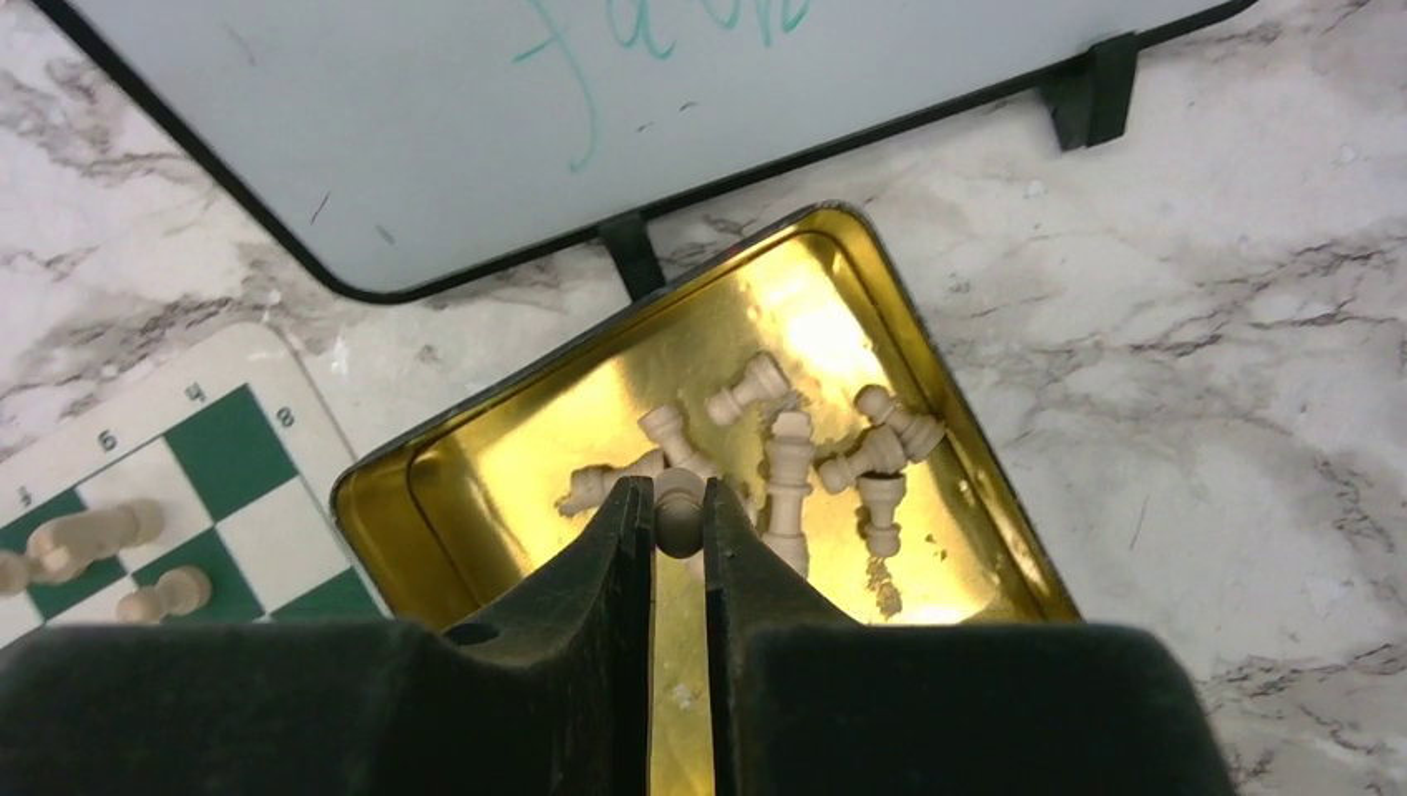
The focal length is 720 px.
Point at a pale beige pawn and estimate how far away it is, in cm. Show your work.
Position in the image: (921, 430)
Edge pixels: (857, 395), (934, 446)
Size in pixels = sqrt((934 - 857)^2 + (446 - 395)^2) = 92 px
Real size ≈ 2.9 cm
Distance from the camera = focal length * real size / size in pixels = 720 * 2.9 / 92 = 22.7 cm
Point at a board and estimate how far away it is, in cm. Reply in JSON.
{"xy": [218, 443], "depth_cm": 25.2}
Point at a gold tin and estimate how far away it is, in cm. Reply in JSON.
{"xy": [452, 523], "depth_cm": 24.8}
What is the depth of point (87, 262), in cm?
25.0
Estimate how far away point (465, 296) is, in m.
0.25
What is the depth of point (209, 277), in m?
0.25
